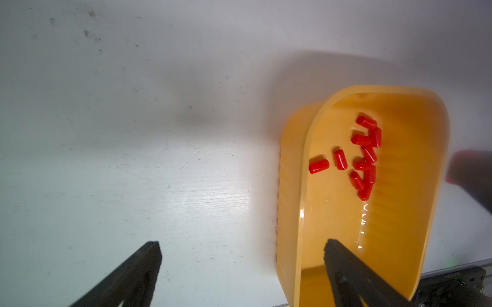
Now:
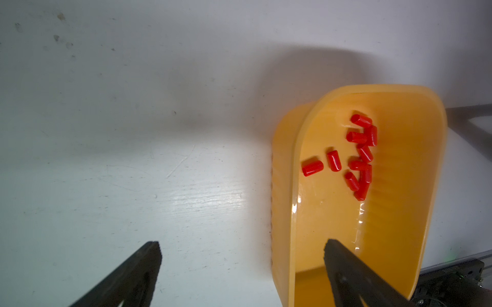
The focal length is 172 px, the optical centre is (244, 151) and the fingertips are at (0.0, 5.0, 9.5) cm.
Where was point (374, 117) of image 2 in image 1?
[379, 120]
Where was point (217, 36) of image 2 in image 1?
[233, 37]
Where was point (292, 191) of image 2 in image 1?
[301, 183]
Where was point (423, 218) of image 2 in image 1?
[425, 218]
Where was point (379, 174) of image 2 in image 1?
[383, 175]
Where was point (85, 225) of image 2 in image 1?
[101, 211]
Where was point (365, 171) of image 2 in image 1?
[369, 172]
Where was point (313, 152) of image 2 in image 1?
[320, 151]
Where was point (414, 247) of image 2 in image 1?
[416, 247]
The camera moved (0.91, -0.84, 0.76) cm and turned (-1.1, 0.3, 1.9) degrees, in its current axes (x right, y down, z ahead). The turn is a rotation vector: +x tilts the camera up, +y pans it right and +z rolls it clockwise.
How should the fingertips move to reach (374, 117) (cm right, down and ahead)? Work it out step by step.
Match in image 1: (379, 120)
Lens distortion: small
With the camera's turn undone = (379, 120) rotated by (1.1, -0.3, -1.9) degrees = (377, 112)
Disparity in y = 112 - 117 = -5 px, too small to triangulate
Depth by eye ≈ 20.8 cm
Right of the camera ≈ 15.8 cm
Down from the camera ≈ -3.8 cm
Offset = (right, down, depth) - fingertips = (15.8, -3.8, 20.8) - (0.0, 5.0, 9.5) = (15.8, -8.8, 11.3) cm
Between the fingers? no
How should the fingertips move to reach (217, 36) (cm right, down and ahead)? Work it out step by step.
Match in image 1: (233, 37)
Lens distortion: small
With the camera's turn undone = (233, 37) rotated by (1.1, -0.3, -1.9) degrees = (228, 33)
Disparity in x = 228 - 217 = 11 px
Pixels from centre = 228 - 244 = -16 px
Depth = (focal length · move right - pixels from centre · move ahead) / disparity = (172 · 0.91 - (-16) · 0.76) / 11 = (156.52 - (-12.16)) / 11 = 168.68 / 11 = 15.3 cm
Right of the camera ≈ -2.4 cm
Down from the camera ≈ -9.6 cm
Offset = (right, down, depth) - fingertips = (-2.4, -9.6, 15.3) - (0.0, 5.0, 9.5) = (-2.4, -14.6, 5.8) cm
Between the fingers? no
